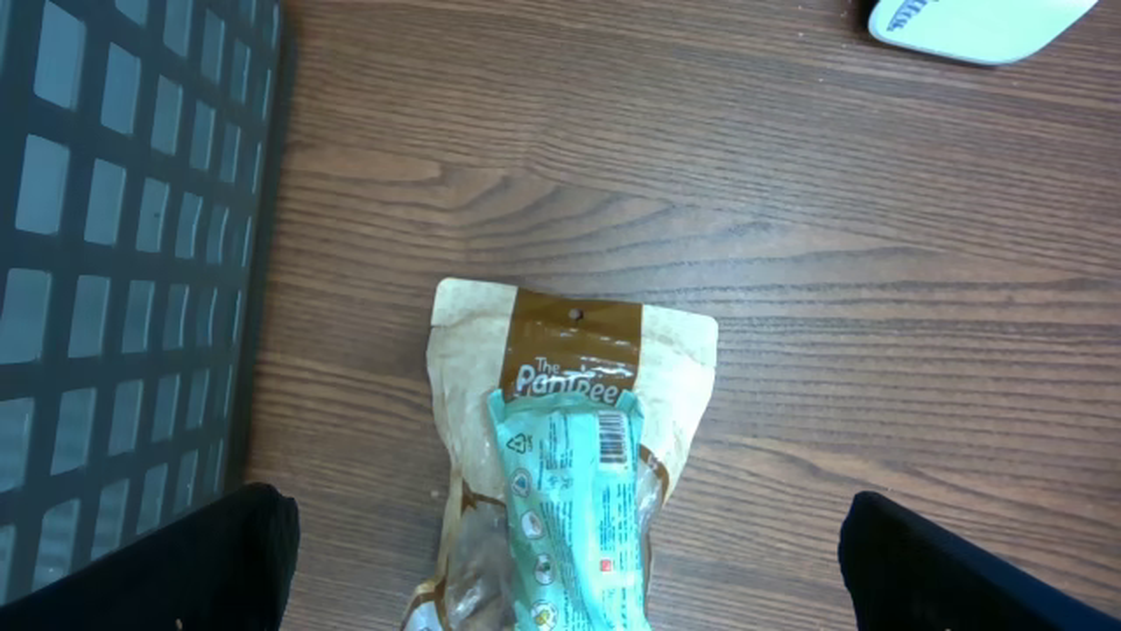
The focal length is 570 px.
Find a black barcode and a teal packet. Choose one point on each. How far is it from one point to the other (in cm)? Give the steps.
Black barcode: at (613, 419), depth: about 27.5 cm
Teal packet: at (566, 435), depth: about 26.6 cm
Gap in the image plane: about 2.4 cm
Depth gap = 27.5 - 26.6 = 0.9 cm
Total distance = sqrt(gap in the image plane^2 + depth gap^2) = sqrt(2.4^2 + 0.9^2) = 2.6 cm
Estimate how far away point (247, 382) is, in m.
0.305
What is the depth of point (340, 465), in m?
0.317
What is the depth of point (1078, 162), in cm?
31.2
